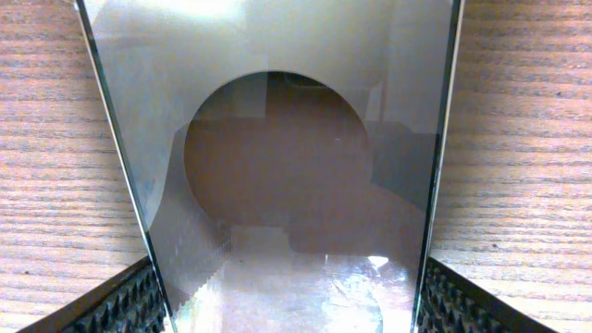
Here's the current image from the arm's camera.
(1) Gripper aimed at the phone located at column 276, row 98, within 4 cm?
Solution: No.
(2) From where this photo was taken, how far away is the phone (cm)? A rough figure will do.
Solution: Its depth is about 7 cm.
